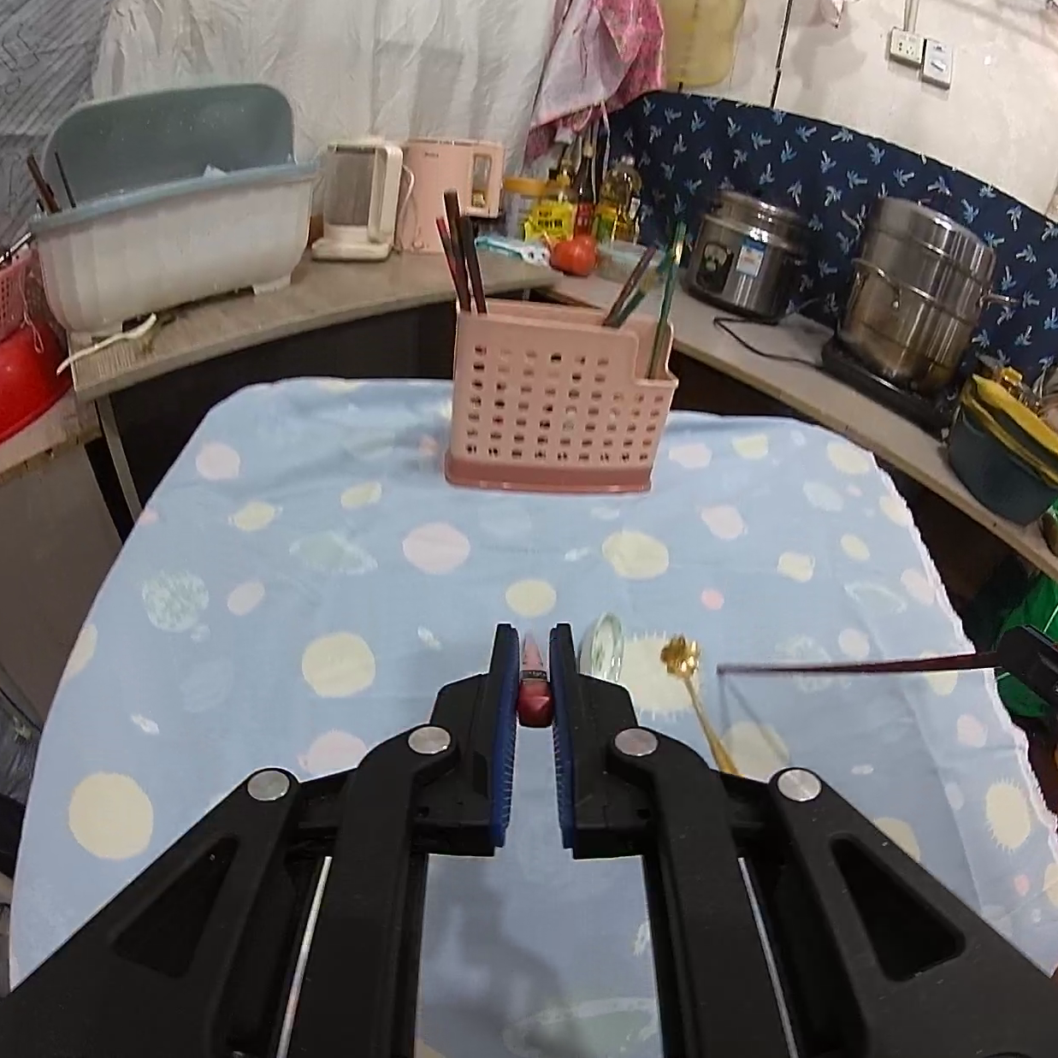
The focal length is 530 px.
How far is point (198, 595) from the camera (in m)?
0.31
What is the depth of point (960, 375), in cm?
74.9
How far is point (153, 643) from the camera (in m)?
0.27
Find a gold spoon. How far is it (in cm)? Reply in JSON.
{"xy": [686, 670], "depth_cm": 32.5}
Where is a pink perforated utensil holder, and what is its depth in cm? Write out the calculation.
Position in the image: (559, 409)
Edge pixels: (453, 391), (668, 411)
Apparent span = sqrt((668 - 453)^2 + (411 - 391)^2) = 216 px
Real span: about 18.2 cm
Distance from the camera = focal length * real span / apparent span = 530 * 18.2 / 216 = 44.7 cm
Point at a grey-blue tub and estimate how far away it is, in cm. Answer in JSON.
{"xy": [174, 221], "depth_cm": 45.3}
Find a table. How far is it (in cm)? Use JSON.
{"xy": [328, 563], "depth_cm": 35.3}
